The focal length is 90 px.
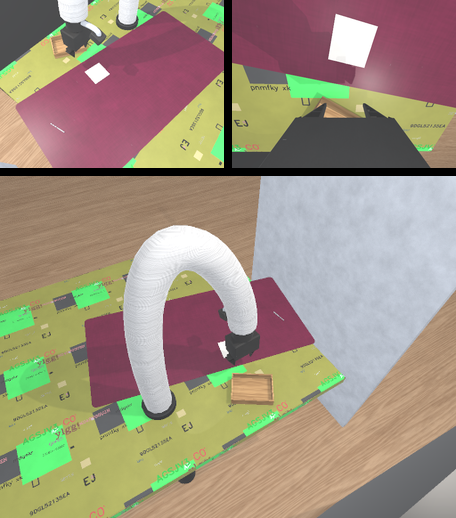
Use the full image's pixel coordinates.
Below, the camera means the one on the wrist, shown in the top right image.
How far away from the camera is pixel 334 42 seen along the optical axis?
0.132m

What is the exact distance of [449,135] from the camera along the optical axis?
48.95 inches

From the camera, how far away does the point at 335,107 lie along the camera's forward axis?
16.4cm

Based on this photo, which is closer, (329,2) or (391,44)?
(329,2)

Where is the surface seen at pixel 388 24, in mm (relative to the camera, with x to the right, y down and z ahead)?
(63, -85, 127)

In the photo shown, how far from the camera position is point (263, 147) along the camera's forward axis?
8.79 inches

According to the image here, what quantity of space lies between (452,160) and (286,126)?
8.541 ft

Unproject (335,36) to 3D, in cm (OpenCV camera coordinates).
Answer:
(-1.2, -6.8, 12.9)

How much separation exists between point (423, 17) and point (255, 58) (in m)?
0.258

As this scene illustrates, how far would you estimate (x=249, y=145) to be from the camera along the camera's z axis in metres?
0.219

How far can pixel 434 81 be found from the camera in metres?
0.163

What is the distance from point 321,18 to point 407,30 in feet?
0.409

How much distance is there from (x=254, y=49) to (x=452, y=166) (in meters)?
2.892

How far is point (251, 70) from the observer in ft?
0.487

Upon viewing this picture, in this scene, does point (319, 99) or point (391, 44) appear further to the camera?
point (319, 99)

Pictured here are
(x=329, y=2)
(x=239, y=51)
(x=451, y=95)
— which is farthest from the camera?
(x=451, y=95)

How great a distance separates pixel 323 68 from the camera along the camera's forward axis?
0.149 m
